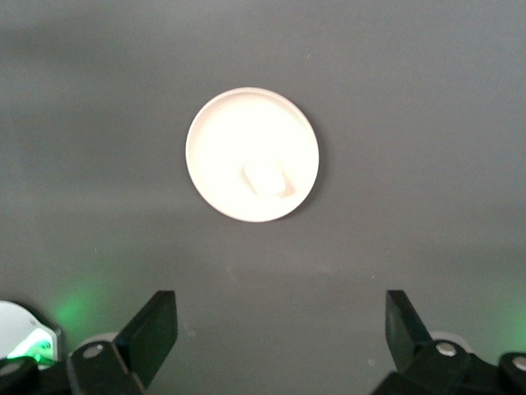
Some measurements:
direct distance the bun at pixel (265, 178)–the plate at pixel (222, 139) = 9cm
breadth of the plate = 20cm
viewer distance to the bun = 52cm
